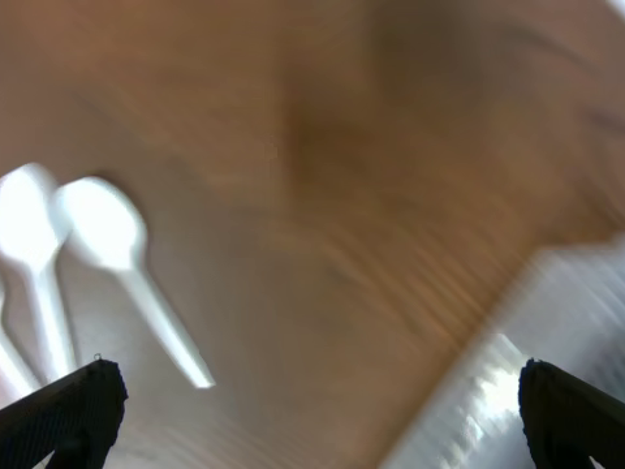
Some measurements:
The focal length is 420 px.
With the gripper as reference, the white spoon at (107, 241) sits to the left.
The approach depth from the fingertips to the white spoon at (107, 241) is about 0.189 m.
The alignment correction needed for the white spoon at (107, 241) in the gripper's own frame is 0.145 m to the left and 0.060 m down.
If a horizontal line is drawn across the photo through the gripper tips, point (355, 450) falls below it.
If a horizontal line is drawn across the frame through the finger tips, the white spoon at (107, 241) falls above it.
